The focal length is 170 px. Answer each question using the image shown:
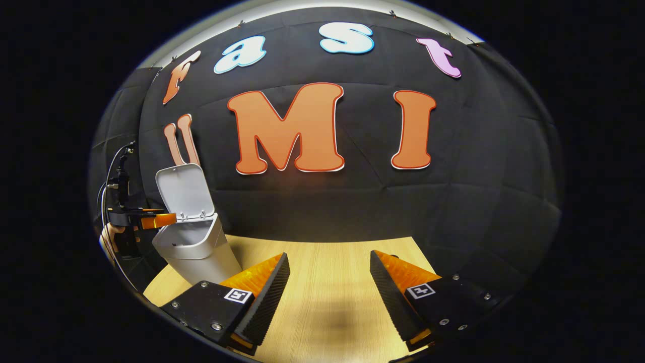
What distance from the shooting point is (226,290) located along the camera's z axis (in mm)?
63

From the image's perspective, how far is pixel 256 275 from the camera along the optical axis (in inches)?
3.76

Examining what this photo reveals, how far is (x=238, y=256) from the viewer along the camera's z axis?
0.630m

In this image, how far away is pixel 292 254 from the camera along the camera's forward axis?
671 mm

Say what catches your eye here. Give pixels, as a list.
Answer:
- white bin (193, 250)

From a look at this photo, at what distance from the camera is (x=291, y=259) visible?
639 millimetres
